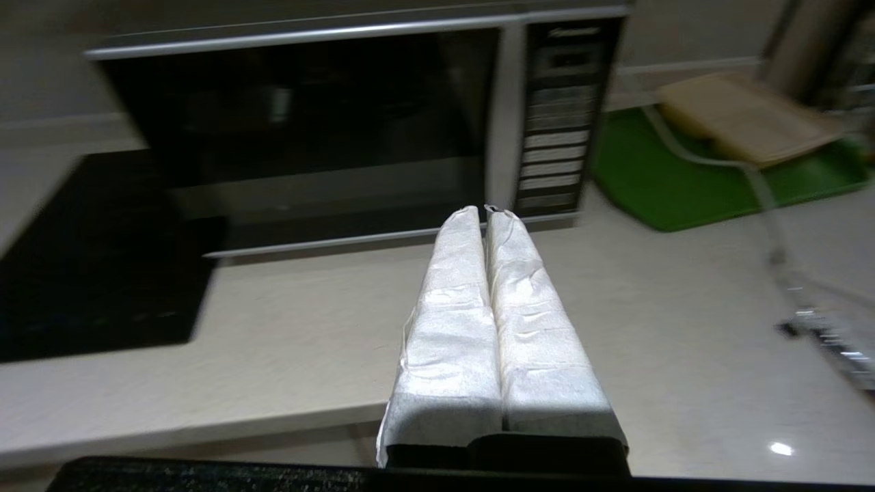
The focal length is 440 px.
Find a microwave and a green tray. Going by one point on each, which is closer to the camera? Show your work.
Microwave: pixel (344, 117), depth ≈ 44.5 cm
Green tray: pixel (679, 193), depth ≈ 64.5 cm
Comparison: 44.5 < 64.5
Answer: microwave
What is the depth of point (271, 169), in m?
0.479
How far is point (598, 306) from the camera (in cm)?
49.9
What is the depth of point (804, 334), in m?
0.468
